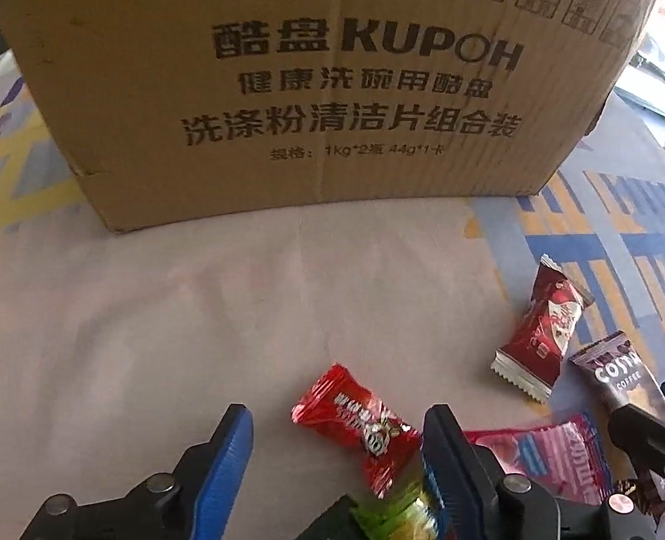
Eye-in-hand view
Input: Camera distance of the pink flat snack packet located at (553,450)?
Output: 10.7 cm.
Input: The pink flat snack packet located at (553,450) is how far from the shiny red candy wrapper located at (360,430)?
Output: 7.4 cm.
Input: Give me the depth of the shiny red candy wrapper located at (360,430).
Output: 11.0 cm.
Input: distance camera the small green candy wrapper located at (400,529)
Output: 9.1 cm.
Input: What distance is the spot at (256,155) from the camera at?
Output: 13.8 cm.
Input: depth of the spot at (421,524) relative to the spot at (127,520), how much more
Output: 3.7 cm.
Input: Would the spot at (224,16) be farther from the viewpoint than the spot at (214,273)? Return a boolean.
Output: False
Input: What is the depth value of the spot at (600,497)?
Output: 9.2 cm.
